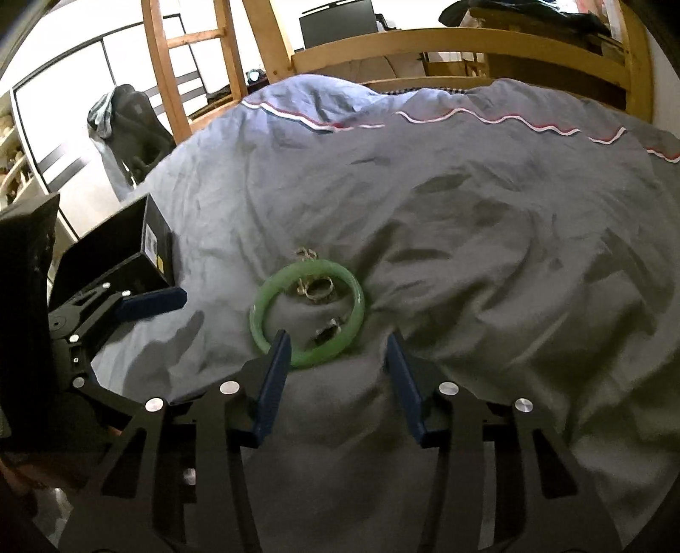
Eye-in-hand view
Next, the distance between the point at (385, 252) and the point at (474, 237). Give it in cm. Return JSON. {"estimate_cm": 5.8}
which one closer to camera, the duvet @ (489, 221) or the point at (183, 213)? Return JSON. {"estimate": "duvet @ (489, 221)"}
